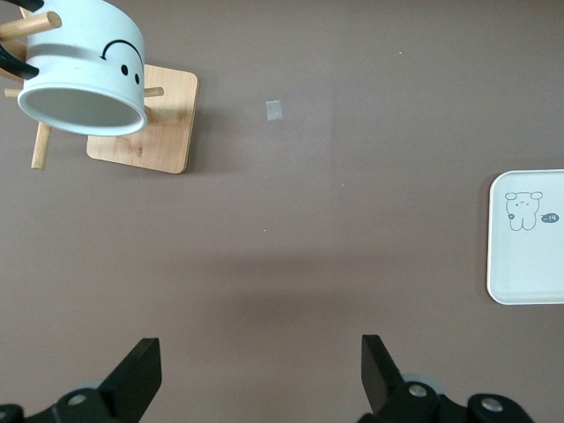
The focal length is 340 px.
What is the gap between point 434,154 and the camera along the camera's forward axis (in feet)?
1.790

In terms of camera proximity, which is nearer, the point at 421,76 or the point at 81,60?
the point at 81,60

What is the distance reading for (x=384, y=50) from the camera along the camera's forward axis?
532 mm

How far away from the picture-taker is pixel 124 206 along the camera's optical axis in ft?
1.848

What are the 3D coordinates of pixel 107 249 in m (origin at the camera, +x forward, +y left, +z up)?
(0.570, 0.299, -0.058)

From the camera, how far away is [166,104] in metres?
0.533

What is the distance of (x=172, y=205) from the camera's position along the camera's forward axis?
0.562 metres

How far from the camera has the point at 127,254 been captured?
22.46 inches

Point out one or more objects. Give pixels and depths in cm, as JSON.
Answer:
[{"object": "cup", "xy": [83, 70], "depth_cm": 25.7}]

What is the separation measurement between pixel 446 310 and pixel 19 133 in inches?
30.08

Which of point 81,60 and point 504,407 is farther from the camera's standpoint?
point 81,60

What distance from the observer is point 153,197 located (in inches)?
22.08

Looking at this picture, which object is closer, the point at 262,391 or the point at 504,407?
the point at 504,407

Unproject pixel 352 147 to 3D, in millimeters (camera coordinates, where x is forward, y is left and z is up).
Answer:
(547, -108, 109)

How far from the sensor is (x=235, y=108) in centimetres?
54.5

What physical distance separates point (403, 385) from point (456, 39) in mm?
581

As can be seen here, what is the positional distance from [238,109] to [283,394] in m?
0.487

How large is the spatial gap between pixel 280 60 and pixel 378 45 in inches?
6.09
